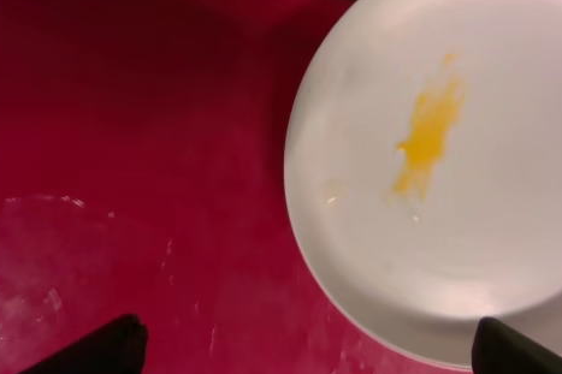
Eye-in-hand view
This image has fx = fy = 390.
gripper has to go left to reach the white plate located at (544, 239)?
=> no
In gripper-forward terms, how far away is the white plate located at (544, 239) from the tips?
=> 9 centimetres
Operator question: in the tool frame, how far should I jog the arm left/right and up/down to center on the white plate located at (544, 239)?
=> right by 12 centimetres and down by 3 centimetres
